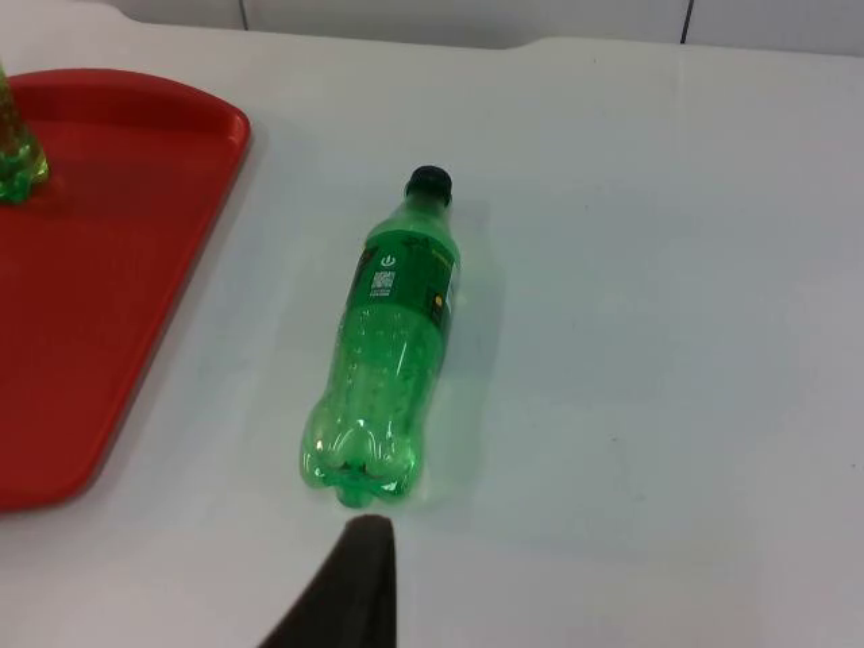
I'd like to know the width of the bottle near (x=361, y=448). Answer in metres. It measures about 0.060 metres.
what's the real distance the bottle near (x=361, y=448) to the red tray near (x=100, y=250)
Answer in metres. They're about 0.273 metres apart.
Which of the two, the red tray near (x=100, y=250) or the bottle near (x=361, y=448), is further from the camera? Farther: the red tray
